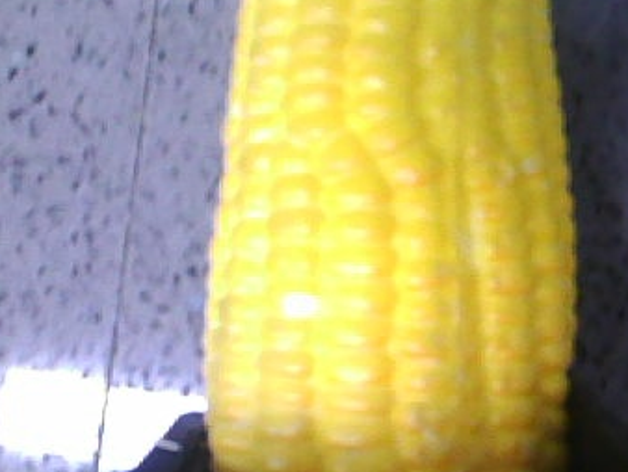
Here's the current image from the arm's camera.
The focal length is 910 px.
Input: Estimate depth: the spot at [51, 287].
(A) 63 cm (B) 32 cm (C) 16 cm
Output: (C)
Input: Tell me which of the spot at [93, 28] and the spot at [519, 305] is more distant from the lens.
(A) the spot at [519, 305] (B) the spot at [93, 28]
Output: (B)
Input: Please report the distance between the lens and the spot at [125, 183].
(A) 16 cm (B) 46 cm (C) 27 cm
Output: (A)
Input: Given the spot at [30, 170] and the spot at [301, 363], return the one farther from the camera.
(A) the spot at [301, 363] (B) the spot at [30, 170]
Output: (B)
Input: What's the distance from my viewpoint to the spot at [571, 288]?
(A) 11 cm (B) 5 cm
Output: (A)
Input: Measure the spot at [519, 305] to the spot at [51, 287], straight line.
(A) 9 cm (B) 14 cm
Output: (A)
